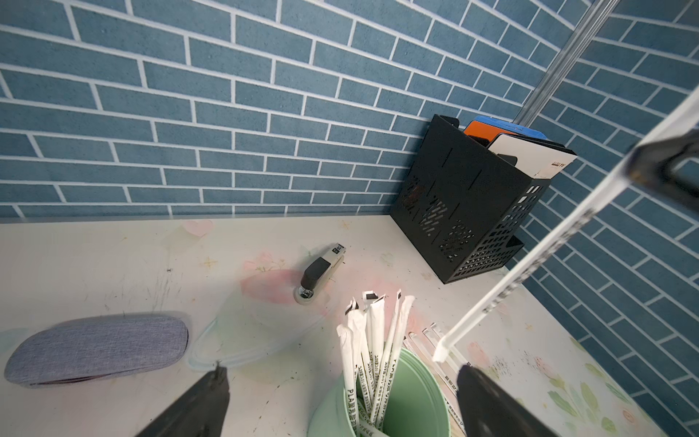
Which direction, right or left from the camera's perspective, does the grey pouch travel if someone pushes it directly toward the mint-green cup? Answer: right
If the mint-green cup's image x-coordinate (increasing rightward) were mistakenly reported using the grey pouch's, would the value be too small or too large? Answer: too small
